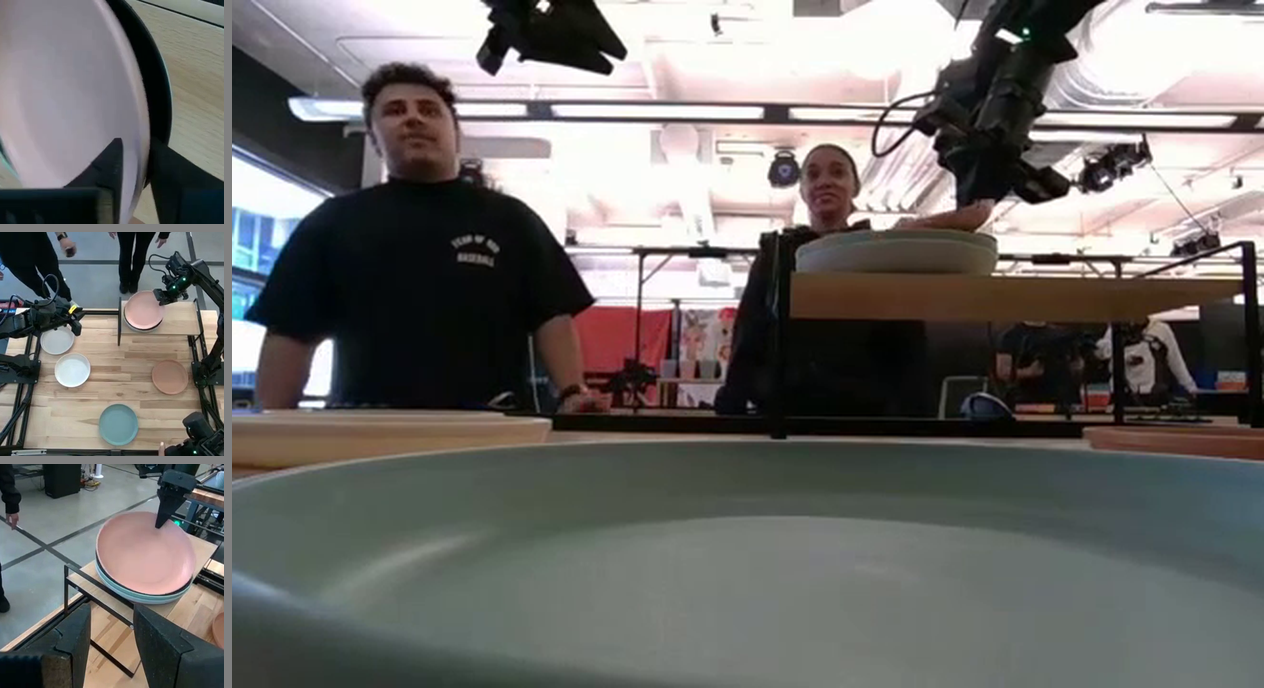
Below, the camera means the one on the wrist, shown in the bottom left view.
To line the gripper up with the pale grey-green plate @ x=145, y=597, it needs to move 7.2 centimetres right.
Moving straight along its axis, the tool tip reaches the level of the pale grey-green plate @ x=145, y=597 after 21.4 centimetres.
